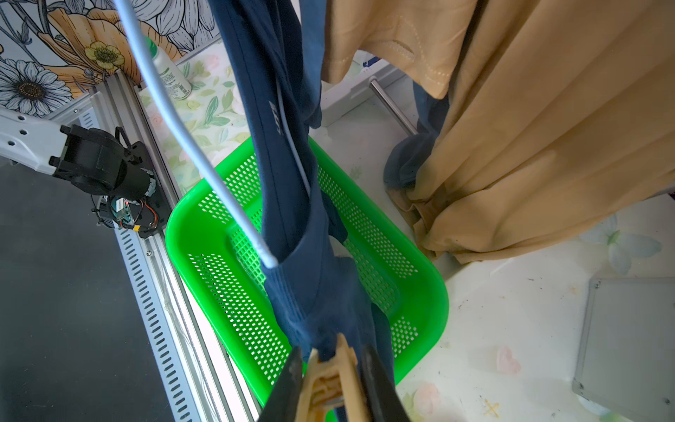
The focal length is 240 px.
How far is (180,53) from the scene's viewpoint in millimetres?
600

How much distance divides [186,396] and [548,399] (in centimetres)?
55.4

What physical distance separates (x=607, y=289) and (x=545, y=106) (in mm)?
315

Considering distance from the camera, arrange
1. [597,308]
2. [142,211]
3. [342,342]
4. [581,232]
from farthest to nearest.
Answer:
[142,211] > [597,308] > [581,232] > [342,342]

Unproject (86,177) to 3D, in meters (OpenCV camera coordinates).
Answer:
(-0.368, -0.060, 0.353)

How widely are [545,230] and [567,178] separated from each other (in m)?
0.067

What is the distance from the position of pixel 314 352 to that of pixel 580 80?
24.3 cm

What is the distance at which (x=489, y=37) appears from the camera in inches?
5.71

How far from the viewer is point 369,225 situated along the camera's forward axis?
343mm

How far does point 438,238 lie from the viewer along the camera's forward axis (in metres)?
0.355

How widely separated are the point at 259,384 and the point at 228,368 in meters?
0.142

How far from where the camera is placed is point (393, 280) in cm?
38.5

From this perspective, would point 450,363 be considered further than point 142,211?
No

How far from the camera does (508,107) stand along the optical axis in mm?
186

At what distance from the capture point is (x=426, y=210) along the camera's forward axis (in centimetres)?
37.9

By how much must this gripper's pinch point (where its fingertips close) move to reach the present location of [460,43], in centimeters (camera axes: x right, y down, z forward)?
(7.9, -15.3, 5.1)

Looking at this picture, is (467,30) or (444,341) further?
(444,341)

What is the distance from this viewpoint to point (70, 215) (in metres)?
0.493

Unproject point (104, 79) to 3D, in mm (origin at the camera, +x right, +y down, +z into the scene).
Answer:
(-540, -314, 562)

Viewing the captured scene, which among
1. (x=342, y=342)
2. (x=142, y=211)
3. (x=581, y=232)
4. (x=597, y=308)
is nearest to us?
(x=342, y=342)

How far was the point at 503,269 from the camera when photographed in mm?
378

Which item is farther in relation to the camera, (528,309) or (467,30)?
(528,309)

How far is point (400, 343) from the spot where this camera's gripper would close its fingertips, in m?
0.255

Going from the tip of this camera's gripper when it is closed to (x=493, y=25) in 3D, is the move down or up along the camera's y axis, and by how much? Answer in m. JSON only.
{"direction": "up", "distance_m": 0.158}

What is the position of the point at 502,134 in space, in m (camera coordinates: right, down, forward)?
(0.159, -0.075, 0.219)

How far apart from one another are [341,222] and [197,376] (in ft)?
1.121

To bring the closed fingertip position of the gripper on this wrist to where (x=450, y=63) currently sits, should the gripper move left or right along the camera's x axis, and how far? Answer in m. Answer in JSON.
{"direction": "right", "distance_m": 0.078}
